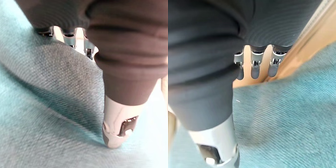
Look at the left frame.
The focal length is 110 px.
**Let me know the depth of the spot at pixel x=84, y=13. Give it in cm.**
7.1 cm.

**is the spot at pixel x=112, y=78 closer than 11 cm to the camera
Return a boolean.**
True

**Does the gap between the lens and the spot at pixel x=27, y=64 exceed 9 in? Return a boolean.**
False

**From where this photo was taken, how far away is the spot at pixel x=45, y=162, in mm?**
101 mm.

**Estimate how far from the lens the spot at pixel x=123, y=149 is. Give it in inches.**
3.5 in.

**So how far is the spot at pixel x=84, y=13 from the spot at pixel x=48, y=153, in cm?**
12.4 cm.

